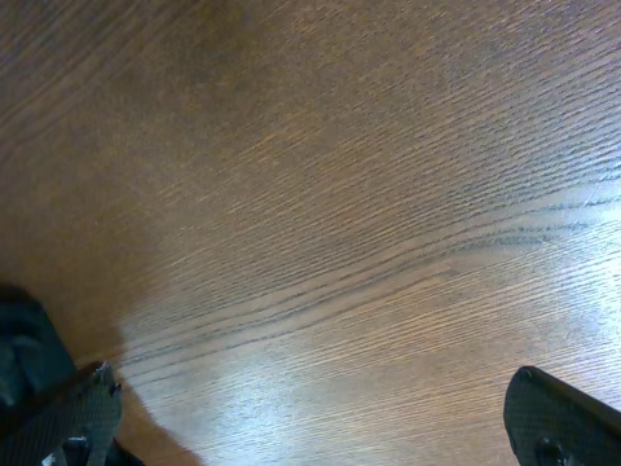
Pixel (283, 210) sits 221 millimeters from the camera.
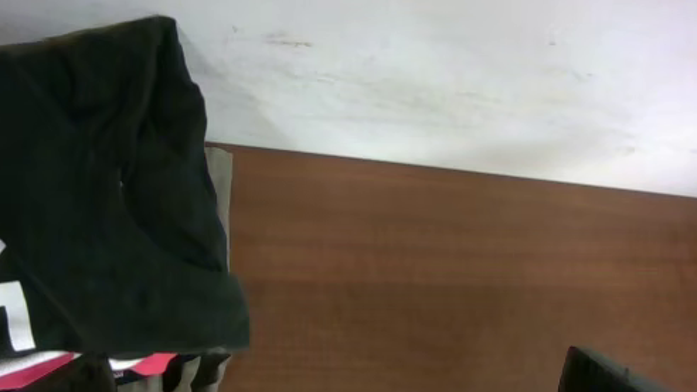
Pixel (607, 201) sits 666 millimeters from the camera.
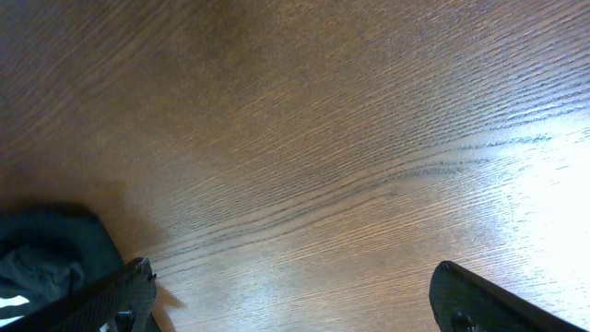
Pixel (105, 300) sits 70 millimeters from the camera.
